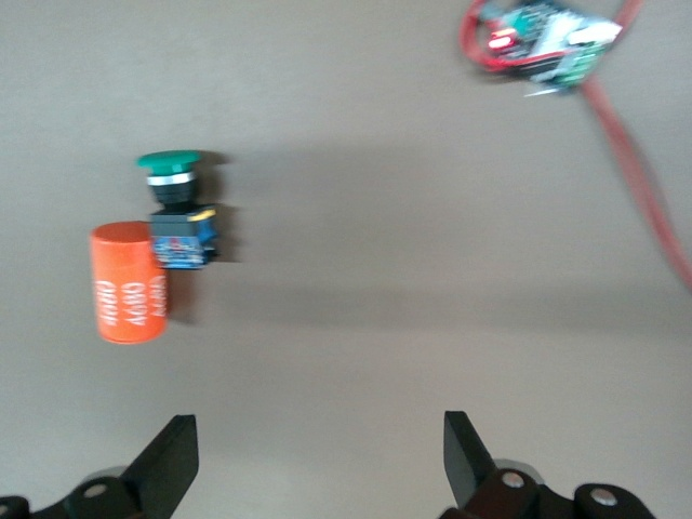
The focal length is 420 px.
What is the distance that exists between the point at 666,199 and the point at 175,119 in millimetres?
305

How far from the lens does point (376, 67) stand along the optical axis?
0.796 feet

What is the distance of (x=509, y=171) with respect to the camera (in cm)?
24.4

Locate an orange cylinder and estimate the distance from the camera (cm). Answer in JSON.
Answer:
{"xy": [128, 281], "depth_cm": 28.9}

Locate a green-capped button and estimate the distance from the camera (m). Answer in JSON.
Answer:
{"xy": [177, 209], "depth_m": 0.280}

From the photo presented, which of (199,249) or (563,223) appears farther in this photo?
(199,249)

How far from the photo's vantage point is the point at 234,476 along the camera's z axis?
0.384 m

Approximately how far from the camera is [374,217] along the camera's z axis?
27.3 centimetres

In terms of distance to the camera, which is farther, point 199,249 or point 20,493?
point 20,493

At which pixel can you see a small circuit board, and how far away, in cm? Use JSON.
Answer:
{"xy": [535, 42], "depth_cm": 21.3}

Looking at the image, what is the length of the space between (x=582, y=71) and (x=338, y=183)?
0.480 ft

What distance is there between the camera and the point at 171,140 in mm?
289

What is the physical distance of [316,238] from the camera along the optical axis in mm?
288

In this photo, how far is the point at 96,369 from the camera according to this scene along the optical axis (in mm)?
381

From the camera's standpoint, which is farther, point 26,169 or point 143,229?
point 26,169

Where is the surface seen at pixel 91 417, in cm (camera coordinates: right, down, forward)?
(-25.2, 15.0, 40.5)

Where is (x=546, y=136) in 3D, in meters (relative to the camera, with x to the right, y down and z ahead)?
(0.111, -0.072, 0.234)

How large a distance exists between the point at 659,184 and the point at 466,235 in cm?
10.6

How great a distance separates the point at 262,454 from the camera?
1.203 feet

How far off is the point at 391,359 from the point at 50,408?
0.355 metres
